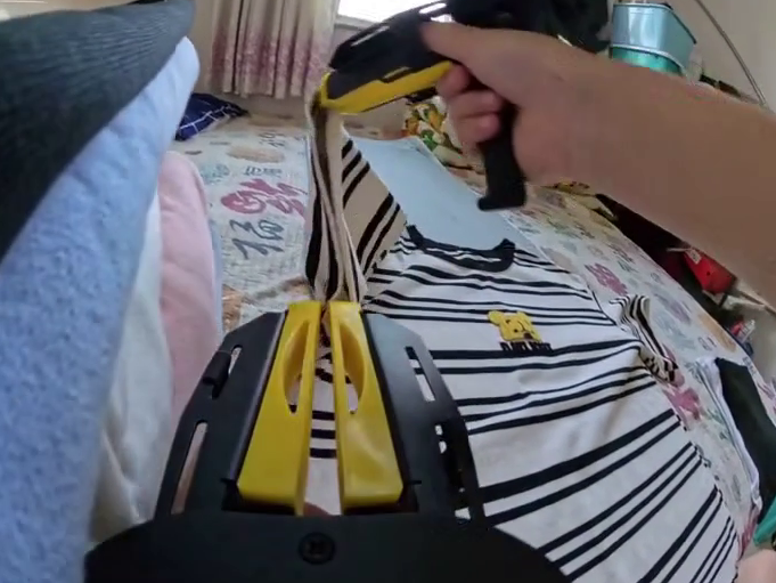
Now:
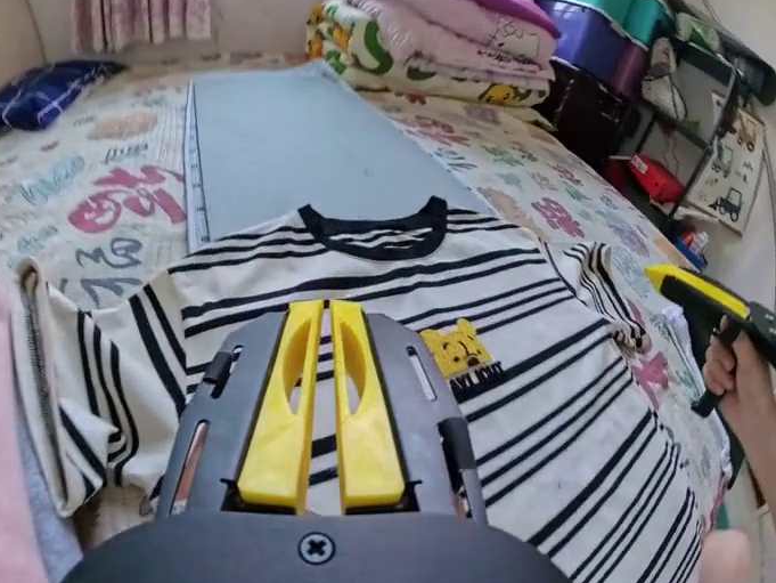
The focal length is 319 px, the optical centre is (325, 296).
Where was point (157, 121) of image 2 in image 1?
[284, 157]
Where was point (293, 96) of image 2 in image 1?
[394, 160]
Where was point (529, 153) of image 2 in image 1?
[588, 232]
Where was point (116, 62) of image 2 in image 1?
[240, 106]
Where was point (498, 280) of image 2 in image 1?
[551, 299]
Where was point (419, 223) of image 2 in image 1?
[493, 254]
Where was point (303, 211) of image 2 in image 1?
[409, 229]
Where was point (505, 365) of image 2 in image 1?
[553, 346]
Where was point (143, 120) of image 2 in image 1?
[272, 154]
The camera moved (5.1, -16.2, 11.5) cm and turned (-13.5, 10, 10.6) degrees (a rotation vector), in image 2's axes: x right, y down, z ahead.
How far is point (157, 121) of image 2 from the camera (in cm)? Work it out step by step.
Match in image 1: (284, 157)
Lens distortion: too large to triangulate
Depth ≈ 70.1 cm
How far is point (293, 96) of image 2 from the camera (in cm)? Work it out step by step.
Match in image 1: (394, 160)
Lens distortion: too large to triangulate
Depth ≈ 86.8 cm
